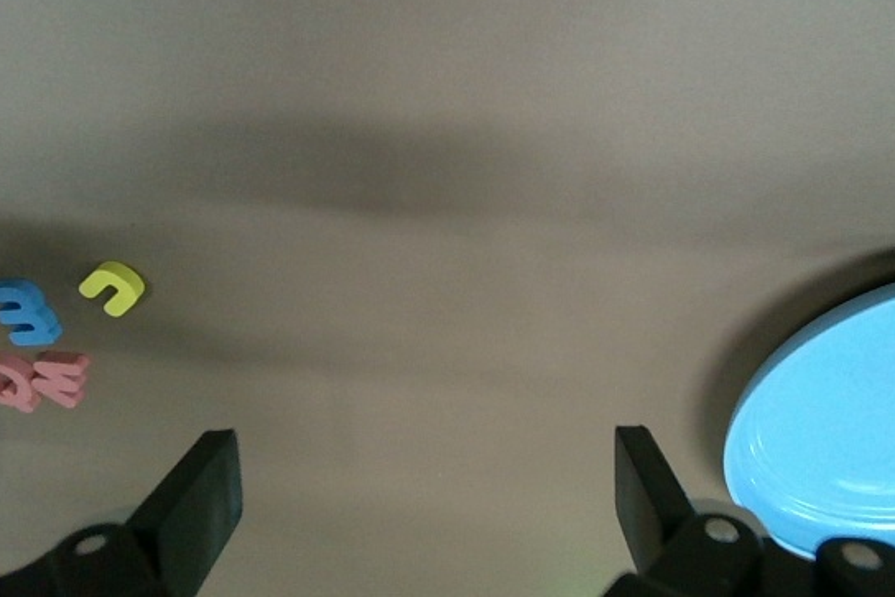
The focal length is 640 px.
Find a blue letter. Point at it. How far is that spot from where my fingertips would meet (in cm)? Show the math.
Where the fingertips would meet: pixel (429, 436), depth ≈ 16.4 cm
Blue letter: pixel (23, 310), depth ≈ 30.7 cm
Forward = object depth - fingertip depth = 30.7 - 16.4 = 14.3 cm
Right of the fingertips ≈ -20.7 cm
Down from the fingertips ≈ -0.9 cm
Straight-line distance = √(forward² + right² + down²) = √(14.3² + (-20.7)² + (-0.9)²) = 25.2 cm
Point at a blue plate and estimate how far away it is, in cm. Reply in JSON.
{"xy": [881, 415], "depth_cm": 30.5}
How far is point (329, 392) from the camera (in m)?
0.331
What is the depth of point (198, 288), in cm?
30.2
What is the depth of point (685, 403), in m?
0.317
